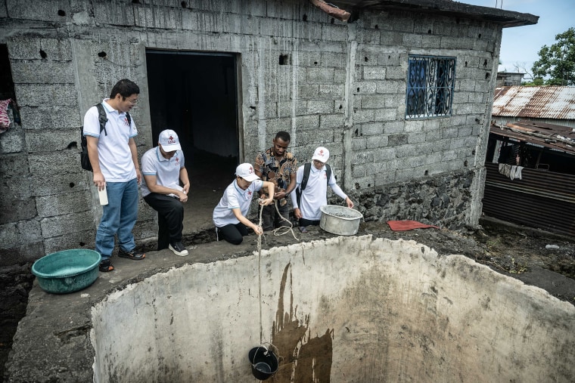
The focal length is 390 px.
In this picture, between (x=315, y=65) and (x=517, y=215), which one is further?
(x=517, y=215)

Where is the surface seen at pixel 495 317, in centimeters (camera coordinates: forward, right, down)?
(447, 240, 146)

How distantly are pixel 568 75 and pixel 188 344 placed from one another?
28151 mm

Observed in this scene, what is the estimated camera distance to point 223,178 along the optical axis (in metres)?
8.27

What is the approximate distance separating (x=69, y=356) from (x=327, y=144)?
4721 mm

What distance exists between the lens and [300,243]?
16.3ft

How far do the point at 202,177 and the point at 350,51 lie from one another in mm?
4046

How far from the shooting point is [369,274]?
5406 millimetres

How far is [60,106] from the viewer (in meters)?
4.34

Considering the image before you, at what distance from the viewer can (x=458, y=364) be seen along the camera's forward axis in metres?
4.92

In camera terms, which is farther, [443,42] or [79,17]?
[443,42]

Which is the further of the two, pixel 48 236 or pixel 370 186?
pixel 370 186

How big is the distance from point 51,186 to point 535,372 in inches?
229

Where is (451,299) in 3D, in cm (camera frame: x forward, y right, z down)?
(487, 206, 136)

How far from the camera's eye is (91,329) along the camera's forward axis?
332 cm

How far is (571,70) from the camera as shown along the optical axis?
23531mm

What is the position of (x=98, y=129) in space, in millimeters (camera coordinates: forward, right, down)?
(3672, -1787, -587)

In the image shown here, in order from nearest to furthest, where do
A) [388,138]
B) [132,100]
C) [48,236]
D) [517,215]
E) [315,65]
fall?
[132,100] < [48,236] < [315,65] < [388,138] < [517,215]

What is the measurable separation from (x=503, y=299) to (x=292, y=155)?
3064 mm

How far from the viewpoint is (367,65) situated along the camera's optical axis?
21.9 feet

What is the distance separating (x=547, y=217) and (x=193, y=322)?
9.27 metres

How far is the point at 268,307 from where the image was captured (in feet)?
16.4

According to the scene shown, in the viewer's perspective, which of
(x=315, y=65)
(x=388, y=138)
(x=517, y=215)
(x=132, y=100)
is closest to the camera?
(x=132, y=100)
